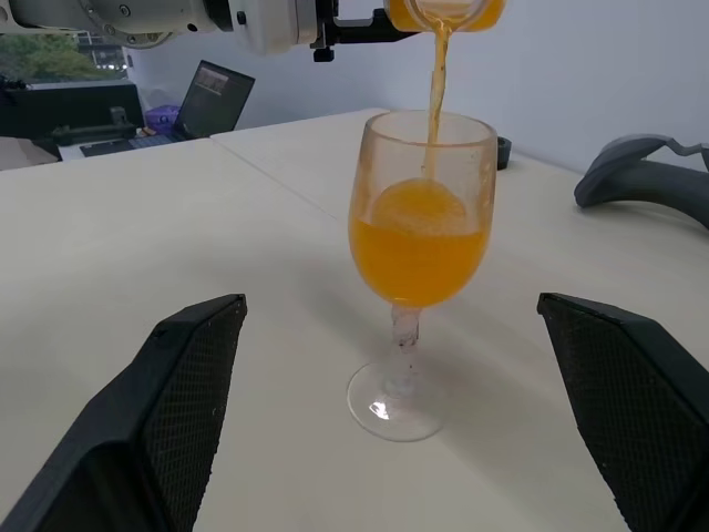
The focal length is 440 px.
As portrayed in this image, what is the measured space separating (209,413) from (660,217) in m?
0.621

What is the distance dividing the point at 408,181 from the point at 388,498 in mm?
157

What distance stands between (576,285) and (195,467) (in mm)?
395

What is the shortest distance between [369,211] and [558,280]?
0.270 m

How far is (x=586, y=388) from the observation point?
0.275 ft

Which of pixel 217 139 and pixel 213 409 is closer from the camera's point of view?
pixel 213 409

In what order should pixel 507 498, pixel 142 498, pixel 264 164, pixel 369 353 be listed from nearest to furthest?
pixel 142 498, pixel 507 498, pixel 369 353, pixel 264 164

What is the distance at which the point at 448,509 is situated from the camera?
21.5cm

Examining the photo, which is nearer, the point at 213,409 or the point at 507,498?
the point at 213,409

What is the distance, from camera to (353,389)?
277 mm

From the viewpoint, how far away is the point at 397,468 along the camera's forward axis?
0.234 meters

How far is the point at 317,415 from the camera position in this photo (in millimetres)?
261

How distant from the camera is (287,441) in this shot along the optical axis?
244 mm

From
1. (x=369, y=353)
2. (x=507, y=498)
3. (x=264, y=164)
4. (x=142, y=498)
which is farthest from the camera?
(x=264, y=164)

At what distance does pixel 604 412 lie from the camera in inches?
3.06

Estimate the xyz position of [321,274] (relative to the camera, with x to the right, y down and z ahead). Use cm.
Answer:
(-2.4, 0.8, 38.6)

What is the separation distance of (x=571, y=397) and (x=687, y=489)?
3.1 cm

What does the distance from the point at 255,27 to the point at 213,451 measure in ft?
0.739

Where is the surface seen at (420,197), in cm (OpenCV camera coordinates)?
(3.1, -2.9, 18.7)

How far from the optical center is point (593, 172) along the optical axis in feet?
1.629

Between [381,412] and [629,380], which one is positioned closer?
[629,380]

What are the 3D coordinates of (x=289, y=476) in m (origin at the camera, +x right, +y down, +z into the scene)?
(-0.031, 0.110, 0.226)

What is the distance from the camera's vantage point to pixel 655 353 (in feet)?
0.224
